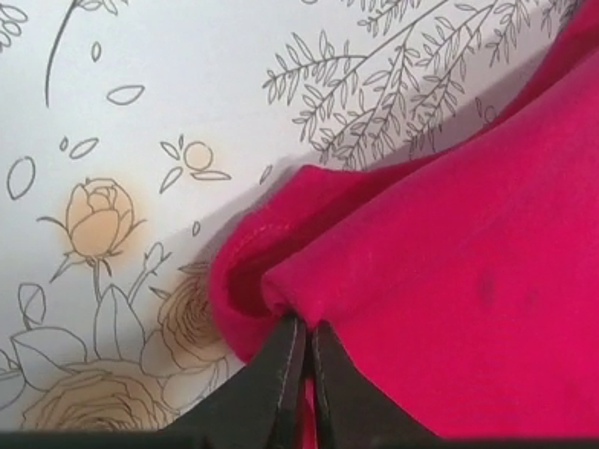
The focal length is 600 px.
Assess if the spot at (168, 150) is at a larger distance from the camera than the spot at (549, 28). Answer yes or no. No
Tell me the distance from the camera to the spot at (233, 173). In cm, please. 16.2
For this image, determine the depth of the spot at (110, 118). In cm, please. 14.3
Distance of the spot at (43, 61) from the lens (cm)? 13.4
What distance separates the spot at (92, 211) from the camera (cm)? 14.4
